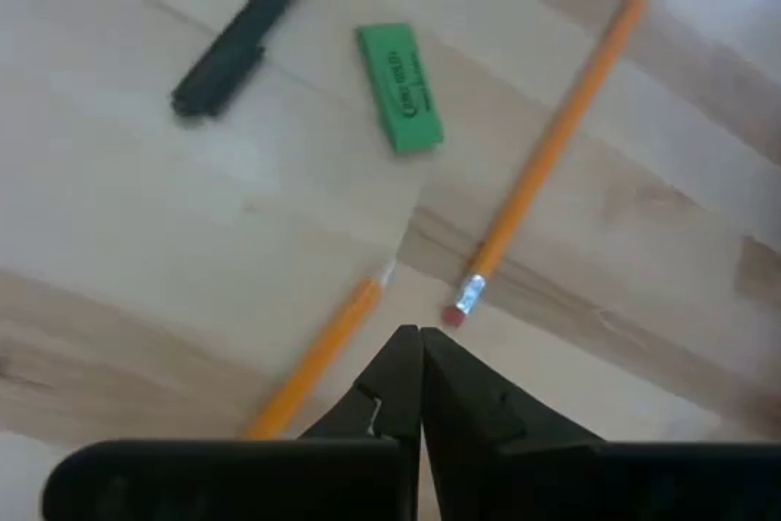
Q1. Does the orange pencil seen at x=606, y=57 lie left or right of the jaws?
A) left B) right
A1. B)

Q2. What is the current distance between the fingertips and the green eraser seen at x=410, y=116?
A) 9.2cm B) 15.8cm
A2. A)

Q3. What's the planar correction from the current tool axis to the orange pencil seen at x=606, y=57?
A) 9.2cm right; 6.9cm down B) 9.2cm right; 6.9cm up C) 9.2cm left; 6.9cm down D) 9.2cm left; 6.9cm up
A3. B)

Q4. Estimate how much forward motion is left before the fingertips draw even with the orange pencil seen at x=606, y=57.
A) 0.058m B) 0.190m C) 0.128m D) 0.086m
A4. C)

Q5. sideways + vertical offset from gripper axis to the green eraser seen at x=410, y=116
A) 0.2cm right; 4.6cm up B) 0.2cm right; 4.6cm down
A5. A)

